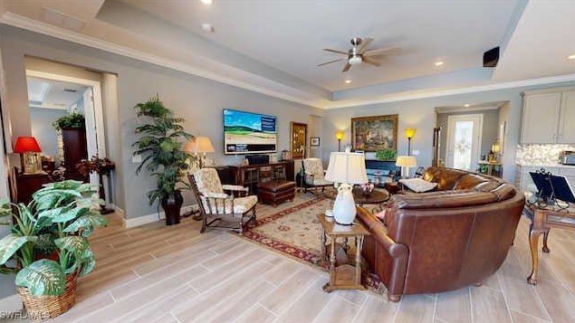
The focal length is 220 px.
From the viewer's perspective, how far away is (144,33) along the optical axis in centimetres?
285

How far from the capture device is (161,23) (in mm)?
2971

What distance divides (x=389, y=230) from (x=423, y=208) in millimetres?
310

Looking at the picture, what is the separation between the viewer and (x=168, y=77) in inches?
151

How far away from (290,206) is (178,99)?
9.91ft

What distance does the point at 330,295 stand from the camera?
1999 millimetres

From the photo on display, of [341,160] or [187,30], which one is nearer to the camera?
[341,160]

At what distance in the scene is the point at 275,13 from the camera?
108 inches

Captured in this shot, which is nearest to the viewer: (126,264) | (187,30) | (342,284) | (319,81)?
(342,284)

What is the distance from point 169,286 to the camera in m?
2.12

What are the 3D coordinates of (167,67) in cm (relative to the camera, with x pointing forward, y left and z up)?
(380, 209, 164)

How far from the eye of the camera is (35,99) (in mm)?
6347

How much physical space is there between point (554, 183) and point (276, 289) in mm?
3004

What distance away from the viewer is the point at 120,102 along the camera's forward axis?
3354mm

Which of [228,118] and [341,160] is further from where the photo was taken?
[228,118]

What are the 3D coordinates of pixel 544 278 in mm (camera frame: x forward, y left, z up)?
(2255, -2630, -1195)

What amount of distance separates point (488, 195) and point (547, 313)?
102cm

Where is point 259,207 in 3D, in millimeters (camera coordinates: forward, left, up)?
(4673, 598, -982)

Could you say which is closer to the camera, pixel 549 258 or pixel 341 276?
pixel 341 276

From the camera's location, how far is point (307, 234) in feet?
10.8

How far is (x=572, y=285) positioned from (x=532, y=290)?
1.54 ft

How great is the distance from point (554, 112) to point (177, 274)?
724 cm

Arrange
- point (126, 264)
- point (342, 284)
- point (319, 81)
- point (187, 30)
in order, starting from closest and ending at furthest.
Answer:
point (342, 284) → point (126, 264) → point (187, 30) → point (319, 81)
